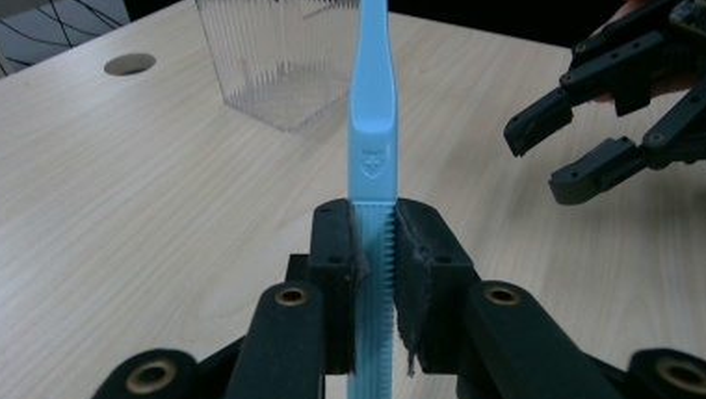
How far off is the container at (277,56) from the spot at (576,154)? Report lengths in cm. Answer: About 23.4 cm.
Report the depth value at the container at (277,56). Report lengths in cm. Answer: Around 26.6 cm.
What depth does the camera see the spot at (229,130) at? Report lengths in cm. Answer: I'd say 31.6 cm.
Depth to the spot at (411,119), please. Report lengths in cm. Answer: Roughly 33.5 cm from the viewpoint.
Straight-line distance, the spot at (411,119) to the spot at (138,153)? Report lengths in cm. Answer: Around 21.4 cm, point to point.
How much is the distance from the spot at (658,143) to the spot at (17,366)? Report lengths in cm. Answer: My estimate is 30.6 cm.
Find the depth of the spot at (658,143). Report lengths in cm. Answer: Its depth is about 18.2 cm.
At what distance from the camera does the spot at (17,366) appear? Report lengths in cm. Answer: Roughly 17.6 cm from the viewpoint.
